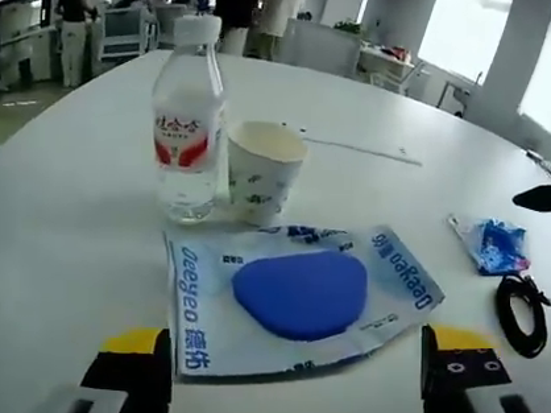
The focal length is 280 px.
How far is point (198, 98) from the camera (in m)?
0.175
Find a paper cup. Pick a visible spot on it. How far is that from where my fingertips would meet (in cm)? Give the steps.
Where the fingertips would meet: at (290, 315), depth ≈ 12.4 cm
Paper cup: at (253, 198), depth ≈ 23.6 cm
Forward = object depth - fingertip depth = 23.6 - 12.4 = 11.2 cm
Right of the fingertips ≈ -3.4 cm
Down from the fingertips ≈ -5.9 cm
Straight-line distance = sqrt(forward^2 + right^2 + down^2) = sqrt(11.2^2 + (-3.4)^2 + (-5.9)^2) = 13.1 cm
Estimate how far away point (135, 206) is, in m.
0.243
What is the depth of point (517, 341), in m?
0.202
